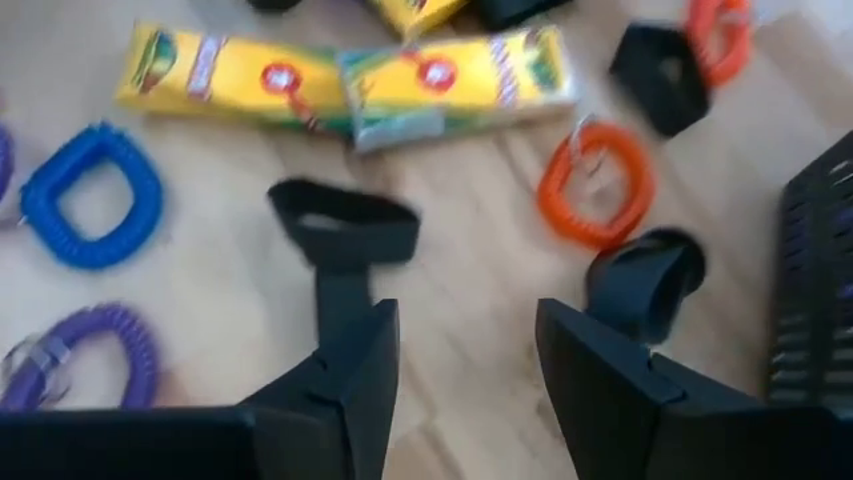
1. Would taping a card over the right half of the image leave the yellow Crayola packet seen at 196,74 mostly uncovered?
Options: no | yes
yes
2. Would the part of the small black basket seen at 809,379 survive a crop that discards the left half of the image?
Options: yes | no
yes
